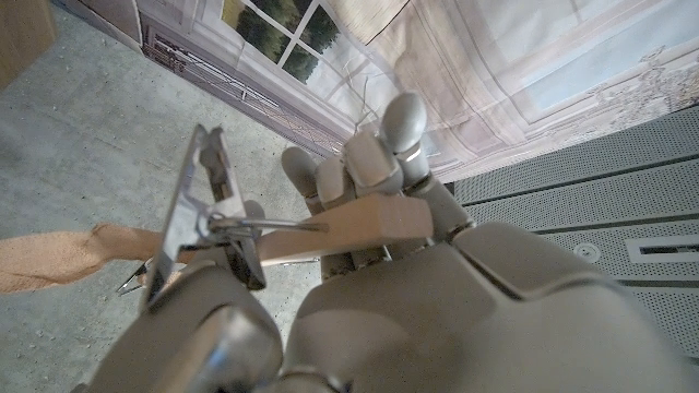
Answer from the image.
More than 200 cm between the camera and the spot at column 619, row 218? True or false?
false
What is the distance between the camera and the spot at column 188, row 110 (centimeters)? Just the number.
67.0
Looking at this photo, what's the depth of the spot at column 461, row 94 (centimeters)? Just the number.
41.4
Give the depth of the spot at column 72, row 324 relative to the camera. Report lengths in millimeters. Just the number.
467
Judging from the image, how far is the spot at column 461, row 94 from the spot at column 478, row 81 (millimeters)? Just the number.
35
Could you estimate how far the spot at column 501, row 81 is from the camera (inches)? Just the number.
14.6
